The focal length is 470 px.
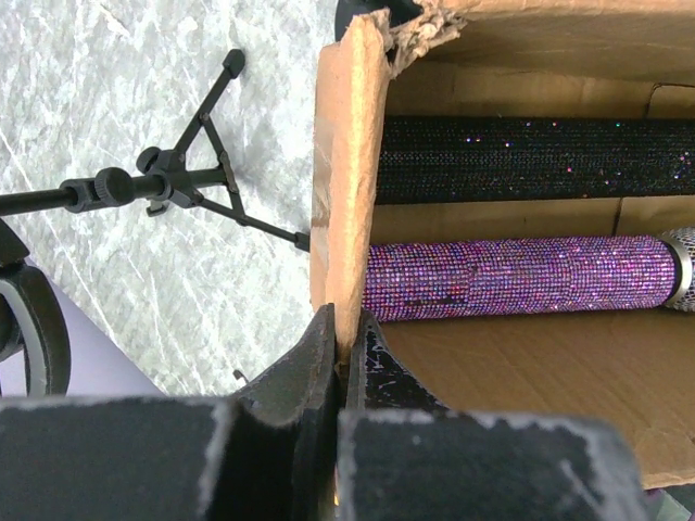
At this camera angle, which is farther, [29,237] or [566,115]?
[29,237]

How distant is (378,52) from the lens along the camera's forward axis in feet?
0.28

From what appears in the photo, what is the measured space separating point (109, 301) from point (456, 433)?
54.2cm

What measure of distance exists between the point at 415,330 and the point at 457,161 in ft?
0.28

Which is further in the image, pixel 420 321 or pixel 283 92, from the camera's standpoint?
pixel 283 92

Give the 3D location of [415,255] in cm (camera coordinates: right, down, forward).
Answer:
(3.2, -0.2, 22.0)

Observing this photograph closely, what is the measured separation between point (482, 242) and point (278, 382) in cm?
17.1

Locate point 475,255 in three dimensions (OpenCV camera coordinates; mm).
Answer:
(62, -2, 224)

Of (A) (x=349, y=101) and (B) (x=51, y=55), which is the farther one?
(B) (x=51, y=55)

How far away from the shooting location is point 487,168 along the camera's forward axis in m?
0.20

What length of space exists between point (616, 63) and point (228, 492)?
0.20 m

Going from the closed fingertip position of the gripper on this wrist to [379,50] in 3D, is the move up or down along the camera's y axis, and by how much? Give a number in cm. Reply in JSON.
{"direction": "up", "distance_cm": 5.7}

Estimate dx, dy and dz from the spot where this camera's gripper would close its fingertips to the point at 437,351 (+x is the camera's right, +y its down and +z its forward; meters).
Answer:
(0.040, 0.024, 0.067)

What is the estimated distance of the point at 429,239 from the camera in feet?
0.79

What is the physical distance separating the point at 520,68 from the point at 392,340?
5.30 inches

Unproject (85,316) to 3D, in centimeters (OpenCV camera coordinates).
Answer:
(-29.0, 6.2, 53.1)

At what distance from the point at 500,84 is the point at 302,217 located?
0.730 feet

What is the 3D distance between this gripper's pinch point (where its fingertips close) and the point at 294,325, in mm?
288

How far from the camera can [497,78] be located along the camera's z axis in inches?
8.30

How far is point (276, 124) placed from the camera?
389mm

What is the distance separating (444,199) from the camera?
206 mm

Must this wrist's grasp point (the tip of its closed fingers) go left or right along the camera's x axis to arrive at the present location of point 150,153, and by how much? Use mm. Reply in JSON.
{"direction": "left", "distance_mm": 141}

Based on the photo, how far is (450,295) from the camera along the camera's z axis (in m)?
0.22

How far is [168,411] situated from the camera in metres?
0.03

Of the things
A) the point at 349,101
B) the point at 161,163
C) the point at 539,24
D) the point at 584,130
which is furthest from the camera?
the point at 161,163

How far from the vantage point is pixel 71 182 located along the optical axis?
267mm

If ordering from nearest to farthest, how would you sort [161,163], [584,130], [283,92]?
[584,130] → [161,163] → [283,92]
